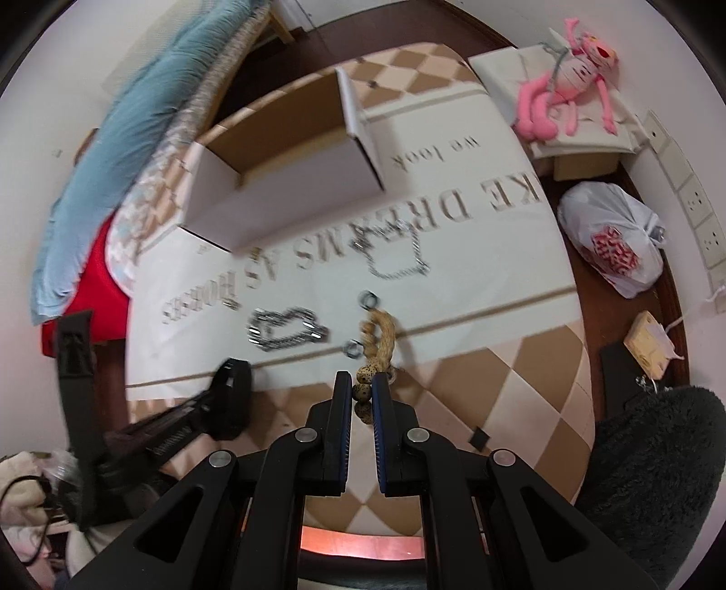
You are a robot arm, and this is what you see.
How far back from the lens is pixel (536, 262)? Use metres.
Somewhere near 0.17 metres.

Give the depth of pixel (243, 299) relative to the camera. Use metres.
I'd estimate 0.26 metres.

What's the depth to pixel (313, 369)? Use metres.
Roughly 0.21 metres.

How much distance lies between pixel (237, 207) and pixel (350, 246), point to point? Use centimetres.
Roughly 11 centimetres in a straight line.

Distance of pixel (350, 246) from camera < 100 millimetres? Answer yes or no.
no

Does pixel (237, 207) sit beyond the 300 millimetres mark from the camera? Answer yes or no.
no

